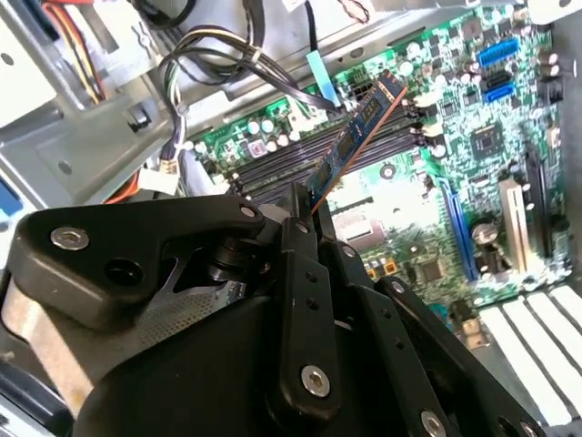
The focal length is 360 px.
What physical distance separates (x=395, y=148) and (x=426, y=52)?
0.064 m

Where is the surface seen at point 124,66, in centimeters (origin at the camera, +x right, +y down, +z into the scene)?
(-9.1, -8.3, 19.7)

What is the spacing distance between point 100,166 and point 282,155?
0.127 metres

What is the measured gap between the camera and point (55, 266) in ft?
0.199

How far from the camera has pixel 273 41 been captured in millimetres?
240

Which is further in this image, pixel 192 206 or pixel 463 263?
pixel 463 263

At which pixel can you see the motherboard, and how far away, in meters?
(473, 101), 0.243 meters

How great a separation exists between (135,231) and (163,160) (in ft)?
0.621

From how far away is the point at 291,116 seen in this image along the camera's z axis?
228 millimetres

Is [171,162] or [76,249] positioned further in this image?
[171,162]

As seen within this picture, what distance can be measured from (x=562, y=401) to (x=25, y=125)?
0.348m

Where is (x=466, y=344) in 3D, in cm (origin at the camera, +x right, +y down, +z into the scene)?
(15.4, 11.0, 31.0)

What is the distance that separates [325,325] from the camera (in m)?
0.076

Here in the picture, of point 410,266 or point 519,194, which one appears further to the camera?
point 410,266

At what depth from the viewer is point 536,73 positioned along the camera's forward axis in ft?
0.770

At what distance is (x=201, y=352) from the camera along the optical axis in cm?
6.5

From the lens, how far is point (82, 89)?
0.794 ft

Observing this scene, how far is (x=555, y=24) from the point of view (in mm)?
217
